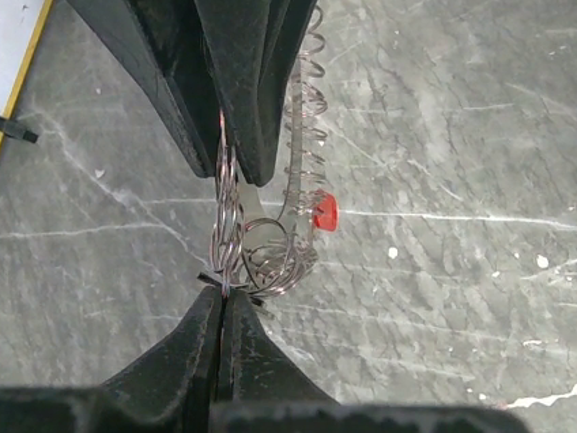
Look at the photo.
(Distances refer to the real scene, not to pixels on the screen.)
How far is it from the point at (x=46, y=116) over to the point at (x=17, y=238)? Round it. 12 centimeters
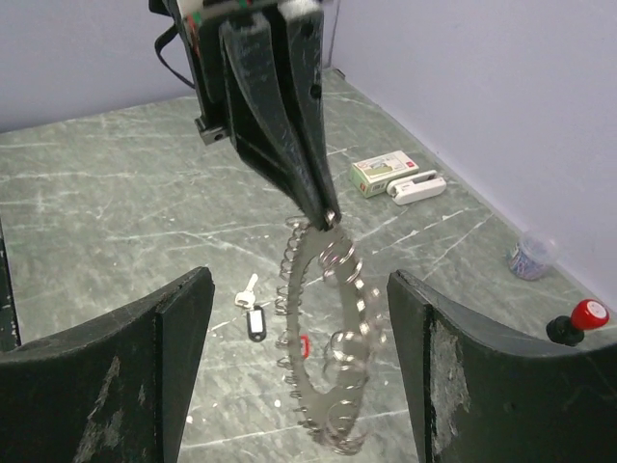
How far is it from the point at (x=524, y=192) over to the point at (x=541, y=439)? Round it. 67 centimeters
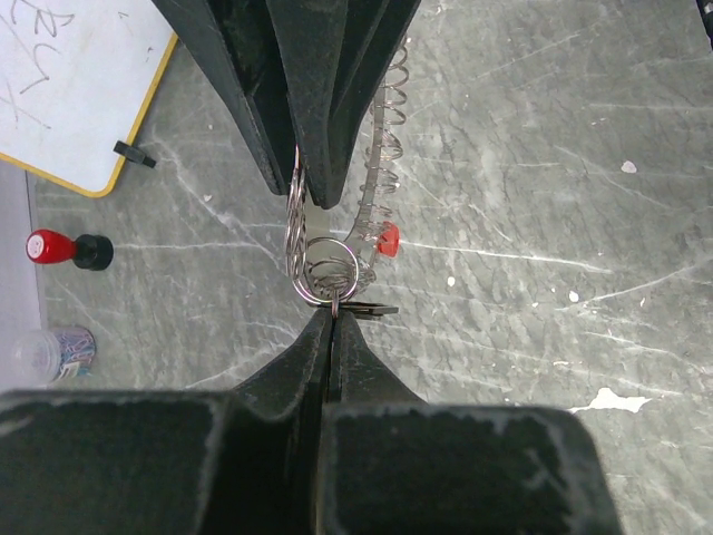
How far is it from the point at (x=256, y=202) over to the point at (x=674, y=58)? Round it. 37 centimeters
